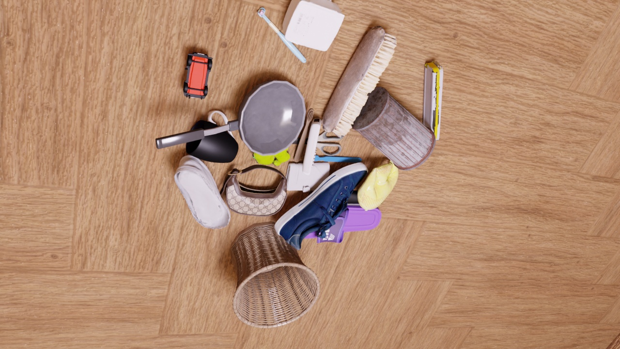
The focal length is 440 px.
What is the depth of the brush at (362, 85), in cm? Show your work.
Edges: (384, 31), (327, 132)
Actual size across the view ≈ 27.2 cm
Size in the image = √((384 − 327)² + (132 − 31)²) = 116 px
Distance = focal length × actual size / size in the image = 440 × 27.2 / 116 = 103.2 cm
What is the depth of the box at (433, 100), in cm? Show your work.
Edges: (438, 63), (435, 139)
Actual size across the view ≈ 19.6 cm
Size in the image = √((438 − 435)² + (139 − 63)²) = 76 px
Distance = focal length × actual size / size in the image = 440 × 19.6 / 76 = 113.5 cm
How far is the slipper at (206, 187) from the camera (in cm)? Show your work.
Edges: (183, 156), (220, 228)
Actual size across the view ≈ 19.7 cm
Size in the image = √((220 − 183)² + (228 − 156)²) = 81 px
Distance = focal length × actual size / size in the image = 440 × 19.7 / 81 = 107.0 cm
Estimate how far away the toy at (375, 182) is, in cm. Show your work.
Edges: (394, 164), (361, 207)
Actual size across the view ≈ 14.8 cm
Size in the image = √((394 − 361)² + (207 − 164)²) = 54 px
Distance = focal length × actual size / size in the image = 440 × 14.8 / 54 = 120.6 cm
